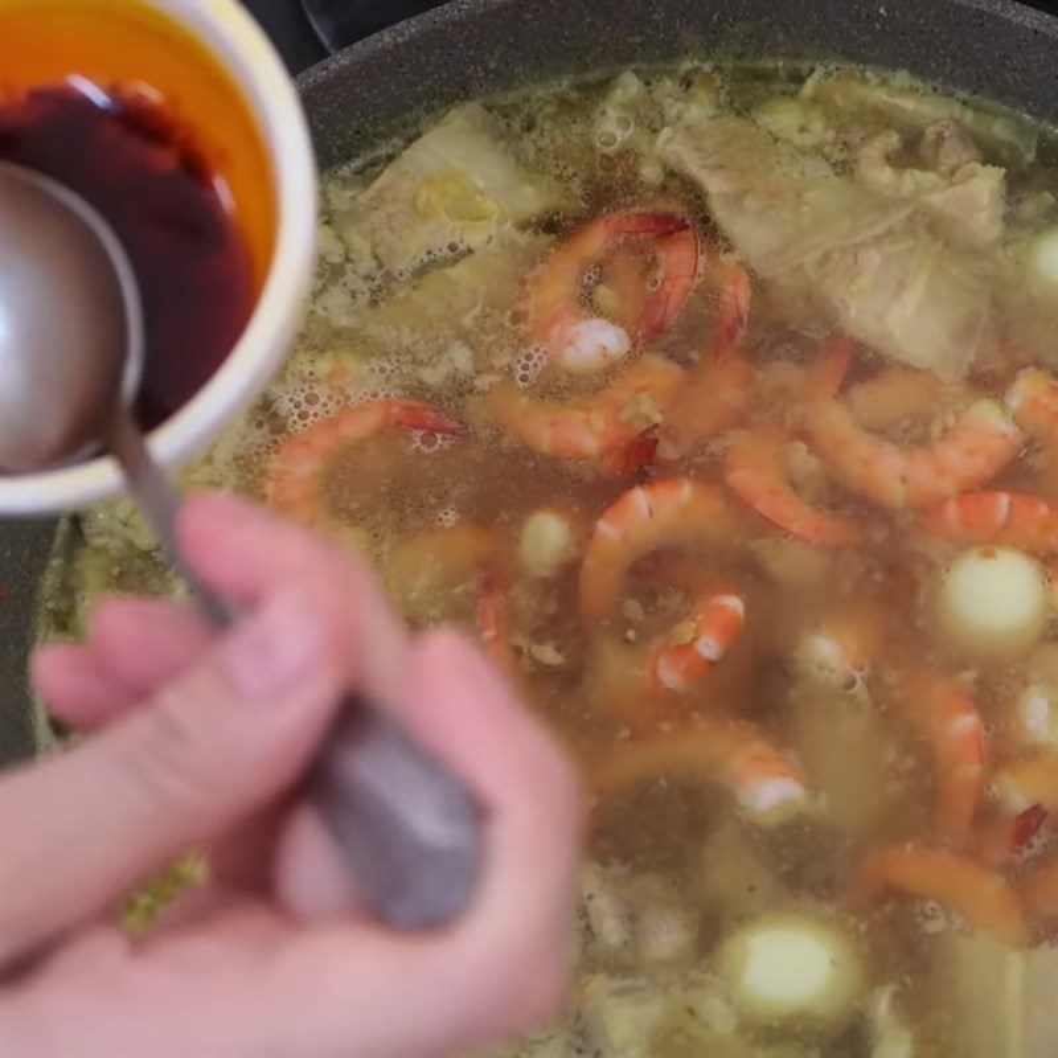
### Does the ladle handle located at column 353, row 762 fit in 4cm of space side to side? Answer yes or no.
yes

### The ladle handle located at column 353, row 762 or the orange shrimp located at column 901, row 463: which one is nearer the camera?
the ladle handle

